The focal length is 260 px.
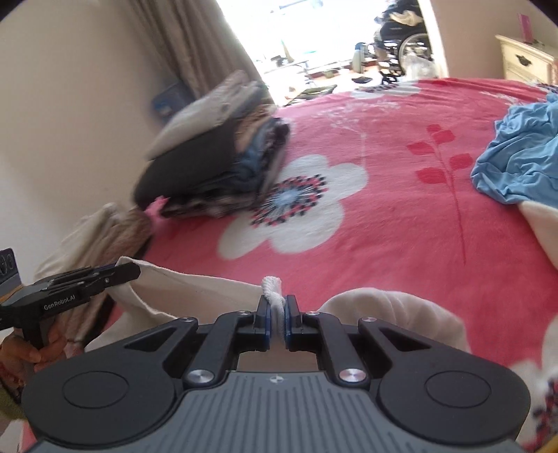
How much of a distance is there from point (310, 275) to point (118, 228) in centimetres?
39.8

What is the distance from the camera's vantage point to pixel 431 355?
0.190ft

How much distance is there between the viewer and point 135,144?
1.442 meters

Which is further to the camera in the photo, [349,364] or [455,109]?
[455,109]

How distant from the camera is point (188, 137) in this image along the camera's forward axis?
38.5 centimetres

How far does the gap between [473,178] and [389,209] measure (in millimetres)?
128

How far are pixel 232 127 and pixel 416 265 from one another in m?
0.324

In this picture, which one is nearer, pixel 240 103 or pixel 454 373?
pixel 454 373

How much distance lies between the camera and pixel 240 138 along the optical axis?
0.391 m

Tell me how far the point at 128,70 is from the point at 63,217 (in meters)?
1.131

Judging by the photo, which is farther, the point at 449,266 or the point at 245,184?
the point at 245,184

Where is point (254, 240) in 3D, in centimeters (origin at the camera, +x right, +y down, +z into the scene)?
(-3.1, 0.4, 34.0)

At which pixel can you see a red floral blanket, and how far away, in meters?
(400, 216), 0.268 meters

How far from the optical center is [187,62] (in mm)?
1442

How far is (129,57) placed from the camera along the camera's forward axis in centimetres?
132.4

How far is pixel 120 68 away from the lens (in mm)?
1275

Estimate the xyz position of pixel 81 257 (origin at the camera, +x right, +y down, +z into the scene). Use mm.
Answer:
(-363, 37, 379)

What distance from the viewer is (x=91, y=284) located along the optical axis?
0.187m
